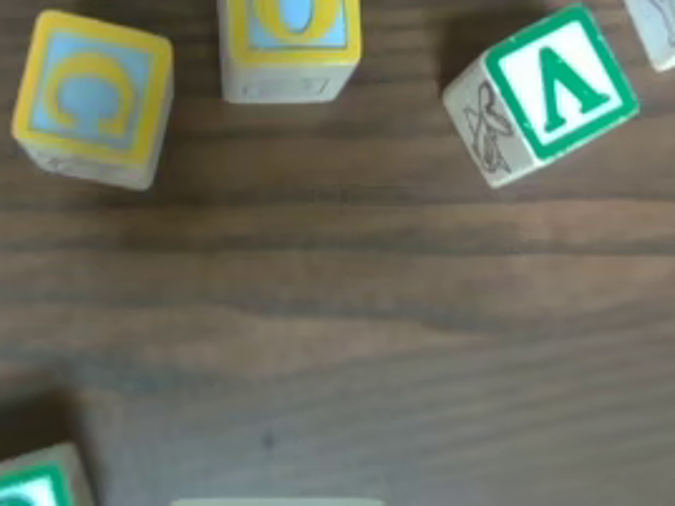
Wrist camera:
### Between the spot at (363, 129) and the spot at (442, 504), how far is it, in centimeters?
The distance separating the spot at (442, 504) and the spot at (363, 129) is roughly 10.0 cm.

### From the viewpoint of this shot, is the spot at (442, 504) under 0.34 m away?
Yes

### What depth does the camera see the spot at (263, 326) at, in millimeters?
From where the picture was taken, the spot at (263, 326) is about 207 mm away.

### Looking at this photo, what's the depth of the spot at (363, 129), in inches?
The range from the camera to the spot at (363, 129) is 8.6 in.

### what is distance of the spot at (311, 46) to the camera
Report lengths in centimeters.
The camera sees the spot at (311, 46) at a depth of 18.6 cm.

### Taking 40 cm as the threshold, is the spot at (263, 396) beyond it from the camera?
No

